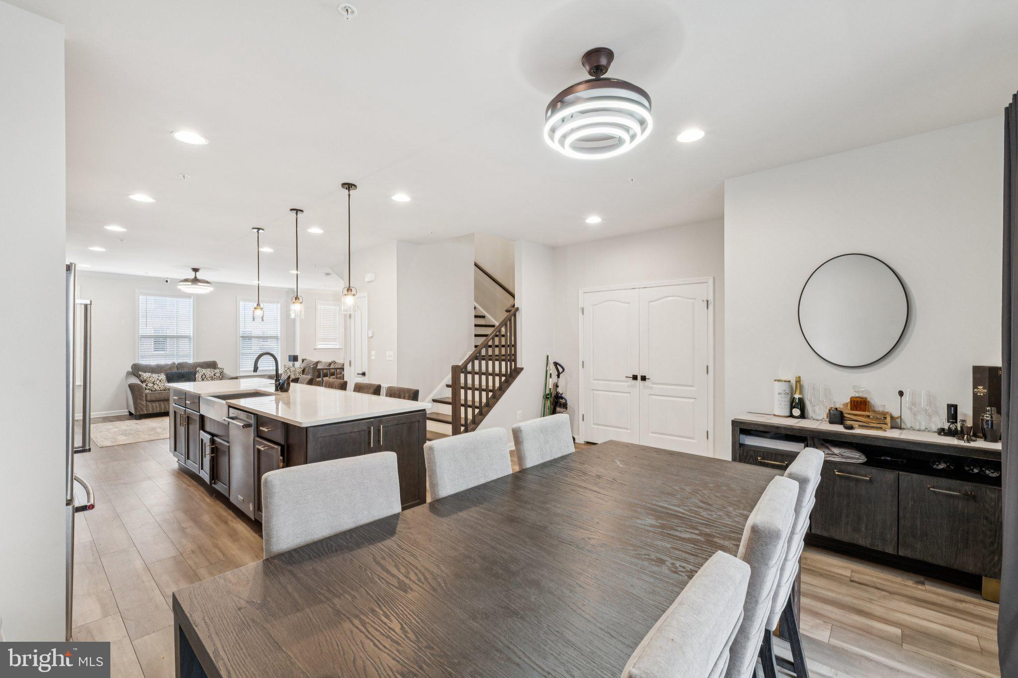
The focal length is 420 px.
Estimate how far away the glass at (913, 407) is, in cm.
272.1
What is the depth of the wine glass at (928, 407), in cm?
267.7
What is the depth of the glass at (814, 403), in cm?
306.7
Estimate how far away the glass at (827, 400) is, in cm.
306.9
